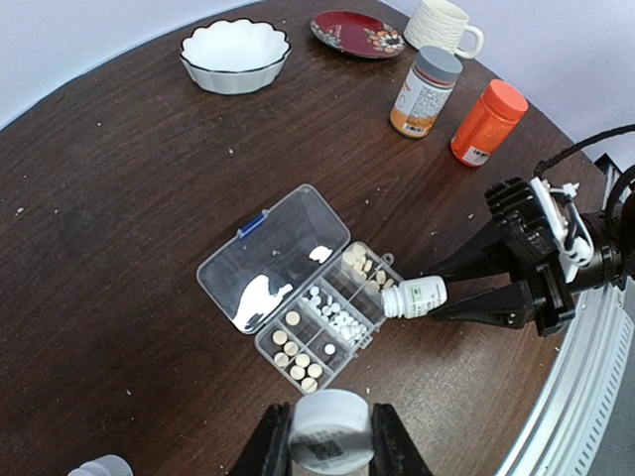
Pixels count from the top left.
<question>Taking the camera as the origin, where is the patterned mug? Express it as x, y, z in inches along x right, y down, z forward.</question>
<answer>(7.2, -14.4, 17.4)</answer>
